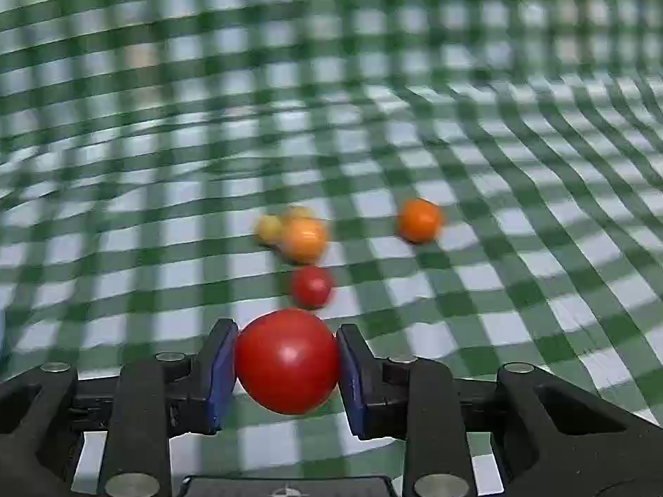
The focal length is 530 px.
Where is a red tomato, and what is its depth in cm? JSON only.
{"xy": [286, 354], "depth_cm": 12.1}
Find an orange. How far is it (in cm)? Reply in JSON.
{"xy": [419, 220], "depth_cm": 43.1}
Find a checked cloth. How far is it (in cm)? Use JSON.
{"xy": [158, 31], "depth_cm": 62.8}
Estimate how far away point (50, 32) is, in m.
0.608
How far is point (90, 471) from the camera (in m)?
0.252
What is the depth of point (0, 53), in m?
0.606
